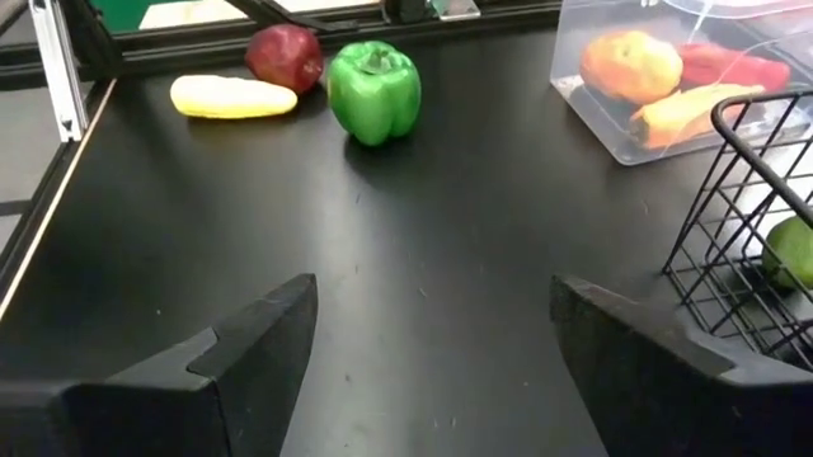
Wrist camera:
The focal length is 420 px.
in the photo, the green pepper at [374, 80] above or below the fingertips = above
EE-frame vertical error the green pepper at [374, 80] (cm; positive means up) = 4.8
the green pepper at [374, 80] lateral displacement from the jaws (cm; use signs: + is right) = -3.6
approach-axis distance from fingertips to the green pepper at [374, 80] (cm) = 26.4
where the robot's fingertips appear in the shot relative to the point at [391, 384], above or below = above
